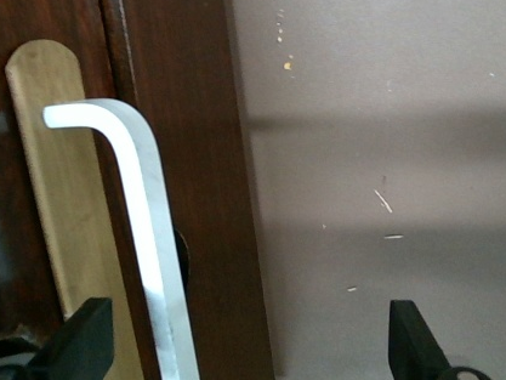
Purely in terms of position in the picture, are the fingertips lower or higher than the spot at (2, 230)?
lower
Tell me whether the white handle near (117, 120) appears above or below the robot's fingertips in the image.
above
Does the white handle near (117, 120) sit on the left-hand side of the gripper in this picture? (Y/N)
Y
